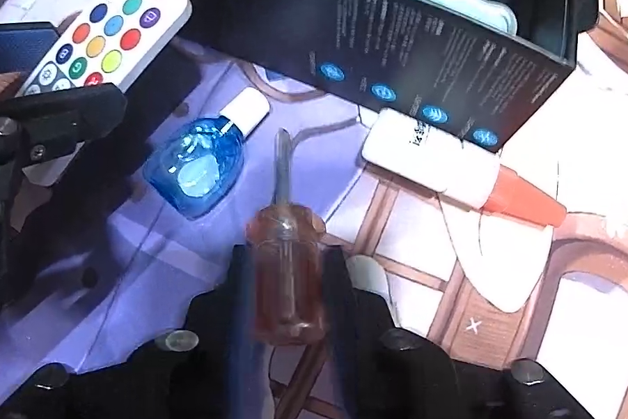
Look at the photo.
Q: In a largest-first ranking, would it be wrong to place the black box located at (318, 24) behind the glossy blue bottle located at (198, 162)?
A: yes
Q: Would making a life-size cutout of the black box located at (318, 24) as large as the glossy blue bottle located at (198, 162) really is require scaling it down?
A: yes
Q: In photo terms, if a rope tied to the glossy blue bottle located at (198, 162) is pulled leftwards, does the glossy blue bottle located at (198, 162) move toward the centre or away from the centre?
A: away from the centre
